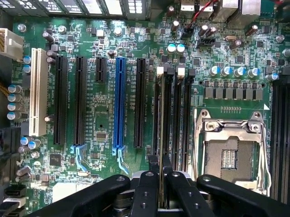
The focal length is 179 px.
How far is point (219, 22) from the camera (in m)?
0.18
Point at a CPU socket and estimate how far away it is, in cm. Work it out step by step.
Location: (228, 156)
Endpoints: (193, 150), (266, 152)
Size in the image = sqrt((266 - 193)^2 + (152 - 150)^2) = 73 px
Actual size: about 7.6 cm
Distance from the camera = focal length * actual size / size in the image = 179 * 7.6 / 73 = 18.6 cm
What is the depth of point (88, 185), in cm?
18.4
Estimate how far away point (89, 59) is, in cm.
18.5
